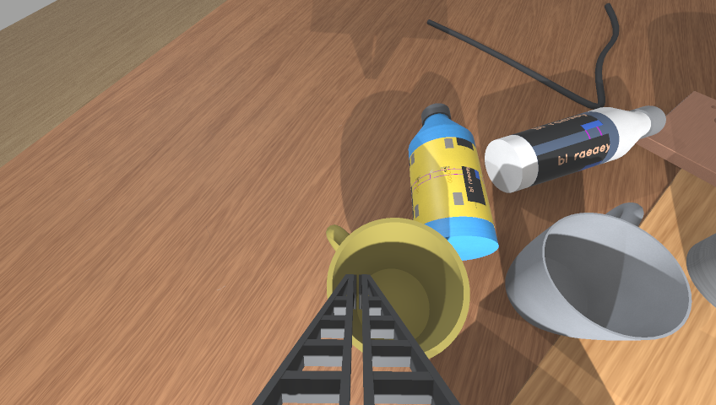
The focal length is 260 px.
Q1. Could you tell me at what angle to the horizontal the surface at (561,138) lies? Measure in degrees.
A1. approximately 11 degrees

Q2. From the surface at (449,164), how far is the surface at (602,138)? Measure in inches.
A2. approximately 5.6 inches

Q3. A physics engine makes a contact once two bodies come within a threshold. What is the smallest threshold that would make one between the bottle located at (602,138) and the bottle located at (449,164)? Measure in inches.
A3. approximately 0.6 inches

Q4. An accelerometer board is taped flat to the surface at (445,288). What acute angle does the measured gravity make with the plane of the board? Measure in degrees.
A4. approximately 2 degrees

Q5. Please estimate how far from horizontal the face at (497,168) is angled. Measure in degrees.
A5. approximately 90 degrees

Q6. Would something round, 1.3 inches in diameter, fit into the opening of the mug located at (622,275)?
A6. yes

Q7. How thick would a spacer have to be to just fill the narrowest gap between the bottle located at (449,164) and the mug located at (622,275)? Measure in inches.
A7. approximately 0.6 inches

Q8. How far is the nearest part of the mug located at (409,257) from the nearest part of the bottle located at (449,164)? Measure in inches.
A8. approximately 0.3 inches

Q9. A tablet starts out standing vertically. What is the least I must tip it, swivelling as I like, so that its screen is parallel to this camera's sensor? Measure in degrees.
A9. approximately 61 degrees

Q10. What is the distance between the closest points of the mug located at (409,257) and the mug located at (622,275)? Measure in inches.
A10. approximately 2.1 inches

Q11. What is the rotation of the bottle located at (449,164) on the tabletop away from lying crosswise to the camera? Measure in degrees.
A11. approximately 88 degrees

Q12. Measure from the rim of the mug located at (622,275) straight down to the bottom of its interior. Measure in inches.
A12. approximately 2.8 inches

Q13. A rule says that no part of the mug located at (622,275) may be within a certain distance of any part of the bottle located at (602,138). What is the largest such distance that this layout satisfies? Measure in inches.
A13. approximately 1.9 inches

